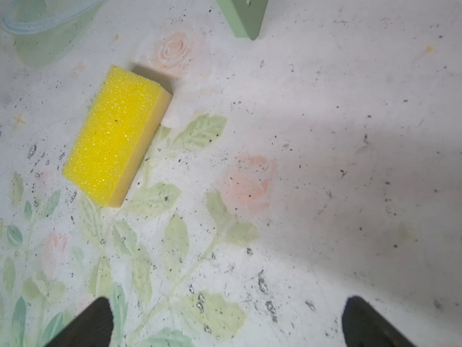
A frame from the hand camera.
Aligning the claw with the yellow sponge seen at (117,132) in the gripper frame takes 100 millimeters left and 7 millimeters up.
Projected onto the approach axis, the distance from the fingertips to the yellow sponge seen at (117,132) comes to 163 millimeters.
